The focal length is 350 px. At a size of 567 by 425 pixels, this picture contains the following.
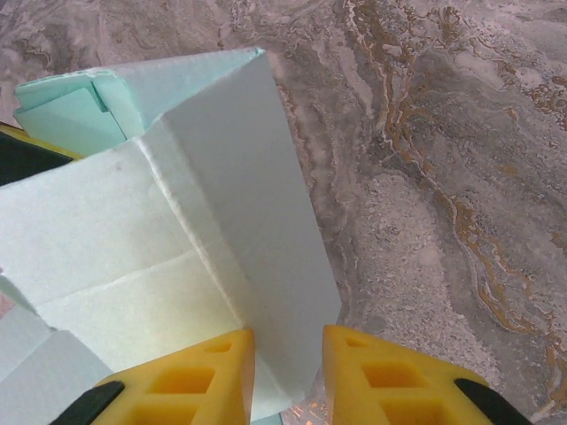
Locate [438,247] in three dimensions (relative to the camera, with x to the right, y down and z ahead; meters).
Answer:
(0.098, 0.022, 0.221)

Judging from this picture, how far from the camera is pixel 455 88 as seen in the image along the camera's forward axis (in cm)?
24.0

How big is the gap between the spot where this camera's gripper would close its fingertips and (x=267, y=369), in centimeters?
1.5

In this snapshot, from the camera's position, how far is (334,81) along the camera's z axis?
273 mm

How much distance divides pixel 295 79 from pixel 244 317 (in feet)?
0.78

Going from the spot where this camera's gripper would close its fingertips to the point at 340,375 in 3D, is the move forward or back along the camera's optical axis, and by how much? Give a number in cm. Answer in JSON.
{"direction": "back", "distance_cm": 2.6}

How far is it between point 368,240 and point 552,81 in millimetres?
155

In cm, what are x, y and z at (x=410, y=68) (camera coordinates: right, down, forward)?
(9.3, -10.7, 25.5)

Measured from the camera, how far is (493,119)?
0.23 m

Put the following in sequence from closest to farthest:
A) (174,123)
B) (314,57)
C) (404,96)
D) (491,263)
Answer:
(174,123) < (491,263) < (404,96) < (314,57)

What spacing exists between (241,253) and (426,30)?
253 millimetres

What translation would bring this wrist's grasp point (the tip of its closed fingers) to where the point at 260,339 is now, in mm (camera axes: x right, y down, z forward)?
(-8, 0, 4)

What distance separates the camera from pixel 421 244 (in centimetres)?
22.4

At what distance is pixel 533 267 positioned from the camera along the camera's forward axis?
0.659 ft

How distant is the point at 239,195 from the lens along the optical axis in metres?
0.09

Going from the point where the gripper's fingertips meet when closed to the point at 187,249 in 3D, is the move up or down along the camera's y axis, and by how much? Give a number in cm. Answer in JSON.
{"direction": "up", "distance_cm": 2.7}

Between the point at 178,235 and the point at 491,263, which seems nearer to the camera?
the point at 178,235

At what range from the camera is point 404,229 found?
0.755ft

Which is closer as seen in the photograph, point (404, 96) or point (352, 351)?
point (352, 351)

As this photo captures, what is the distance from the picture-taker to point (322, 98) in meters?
0.27

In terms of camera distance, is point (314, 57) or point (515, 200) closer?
point (515, 200)

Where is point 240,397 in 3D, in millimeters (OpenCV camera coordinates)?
(-9, 38, 72)

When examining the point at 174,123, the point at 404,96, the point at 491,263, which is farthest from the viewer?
the point at 404,96

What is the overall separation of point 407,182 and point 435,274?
6.4 cm

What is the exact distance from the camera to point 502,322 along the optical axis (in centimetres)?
20.0

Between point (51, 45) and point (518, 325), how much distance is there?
21.17 inches

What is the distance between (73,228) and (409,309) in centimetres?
19.8
